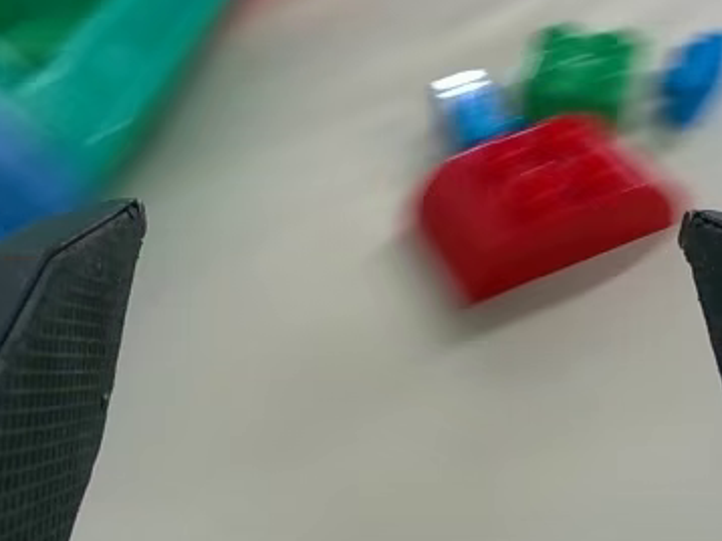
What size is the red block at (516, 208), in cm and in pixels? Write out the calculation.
Actual size ≈ 5.6 cm
Endpoints: (430, 243), (636, 161)
Apparent size = √((636 − 430)² + (243 − 161)²) = 222 px
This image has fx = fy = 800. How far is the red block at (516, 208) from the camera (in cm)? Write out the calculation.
Depth = focal length × actual size ÷ apparent size = 800 × 5.6 ÷ 222 = 20.2 cm
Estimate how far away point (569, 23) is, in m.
0.299
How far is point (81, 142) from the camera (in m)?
0.202
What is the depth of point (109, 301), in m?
0.088
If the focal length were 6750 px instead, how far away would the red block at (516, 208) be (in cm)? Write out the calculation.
Depth = focal length × actual size ÷ apparent size = 6750 × 5.6 ÷ 222 = 170.3 cm
